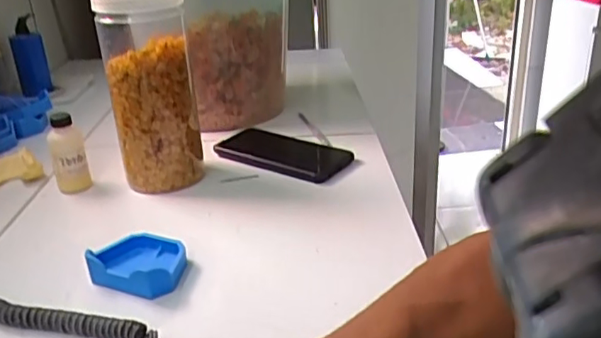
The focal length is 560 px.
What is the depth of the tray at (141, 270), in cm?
47.4
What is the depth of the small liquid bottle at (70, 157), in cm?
61.4
